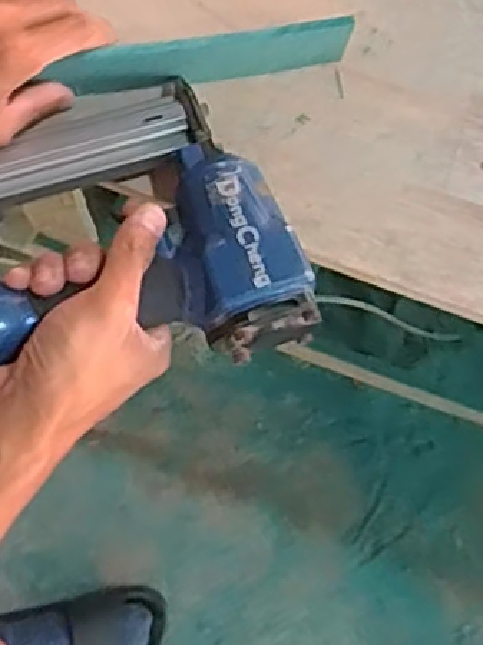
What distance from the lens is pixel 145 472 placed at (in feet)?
4.10

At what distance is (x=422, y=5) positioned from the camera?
525 millimetres

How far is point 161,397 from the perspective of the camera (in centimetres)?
125.9

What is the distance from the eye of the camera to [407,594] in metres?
1.27

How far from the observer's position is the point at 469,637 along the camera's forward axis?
1.26 meters

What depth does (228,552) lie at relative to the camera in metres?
1.26

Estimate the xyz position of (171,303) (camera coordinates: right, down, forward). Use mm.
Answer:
(-38, -12, 444)

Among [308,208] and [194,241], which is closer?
[194,241]

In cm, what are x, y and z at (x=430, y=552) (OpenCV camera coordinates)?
(26.6, 31.4, 127.7)

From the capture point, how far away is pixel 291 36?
471 millimetres

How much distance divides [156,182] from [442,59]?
202 millimetres

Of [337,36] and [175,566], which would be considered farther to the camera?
[175,566]

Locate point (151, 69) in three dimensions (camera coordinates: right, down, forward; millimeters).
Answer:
(-54, -152, 480)

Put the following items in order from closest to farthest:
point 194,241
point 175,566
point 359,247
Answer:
1. point 194,241
2. point 359,247
3. point 175,566

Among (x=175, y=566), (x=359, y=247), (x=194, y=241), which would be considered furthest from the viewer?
(x=175, y=566)

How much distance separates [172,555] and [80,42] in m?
0.94

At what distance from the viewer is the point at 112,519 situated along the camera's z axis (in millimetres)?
1233

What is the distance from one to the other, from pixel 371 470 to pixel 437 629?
221 millimetres

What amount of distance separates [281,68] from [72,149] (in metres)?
0.15

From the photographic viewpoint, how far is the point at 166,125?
47.4cm

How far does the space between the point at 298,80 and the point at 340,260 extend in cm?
11.9

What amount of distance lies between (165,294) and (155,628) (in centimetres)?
88.3
